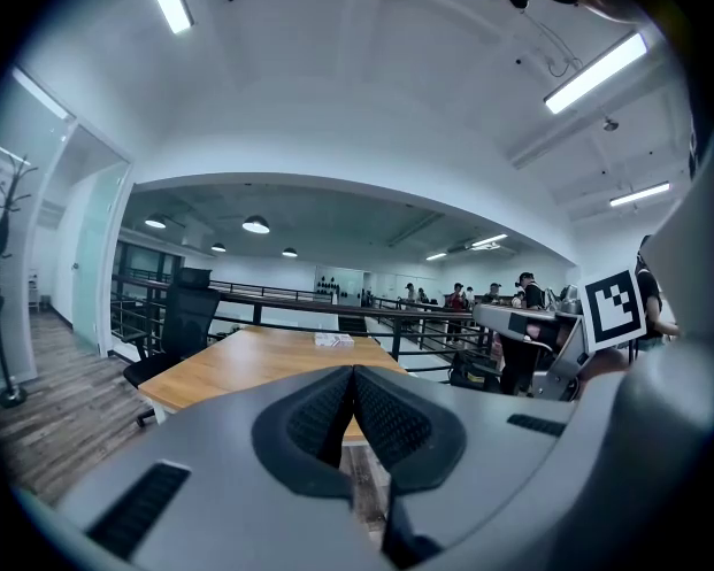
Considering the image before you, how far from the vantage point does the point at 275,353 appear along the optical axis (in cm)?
96.7

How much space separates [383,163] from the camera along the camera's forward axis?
185.4cm

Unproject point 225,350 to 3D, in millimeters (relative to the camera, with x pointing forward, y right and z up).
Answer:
(832, -756, -382)

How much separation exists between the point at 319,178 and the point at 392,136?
48.65 inches

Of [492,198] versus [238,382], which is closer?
[238,382]

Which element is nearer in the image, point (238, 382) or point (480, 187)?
point (238, 382)

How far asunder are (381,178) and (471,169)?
1632mm

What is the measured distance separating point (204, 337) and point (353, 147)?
255.9 cm

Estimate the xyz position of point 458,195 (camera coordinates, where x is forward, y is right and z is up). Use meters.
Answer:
(2.038, 1.391, 1.230)

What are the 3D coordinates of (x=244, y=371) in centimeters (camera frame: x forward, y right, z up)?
(68.2, -52.5, -40.6)

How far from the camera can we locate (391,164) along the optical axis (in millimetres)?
1874

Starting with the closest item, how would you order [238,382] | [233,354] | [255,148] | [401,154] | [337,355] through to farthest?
[238,382], [233,354], [337,355], [255,148], [401,154]

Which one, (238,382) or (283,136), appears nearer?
(238,382)

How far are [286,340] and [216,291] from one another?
79.5 centimetres

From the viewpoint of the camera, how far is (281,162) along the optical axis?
5.372 ft

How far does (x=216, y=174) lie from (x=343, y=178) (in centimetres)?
153.5

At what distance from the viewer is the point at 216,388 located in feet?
1.65

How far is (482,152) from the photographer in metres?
2.19

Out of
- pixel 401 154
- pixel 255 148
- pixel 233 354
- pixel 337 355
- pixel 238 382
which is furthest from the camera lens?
pixel 401 154

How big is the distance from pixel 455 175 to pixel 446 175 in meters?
0.18

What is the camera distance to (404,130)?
6.334 feet

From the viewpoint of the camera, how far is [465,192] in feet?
6.78

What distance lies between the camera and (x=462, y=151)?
6.902 feet
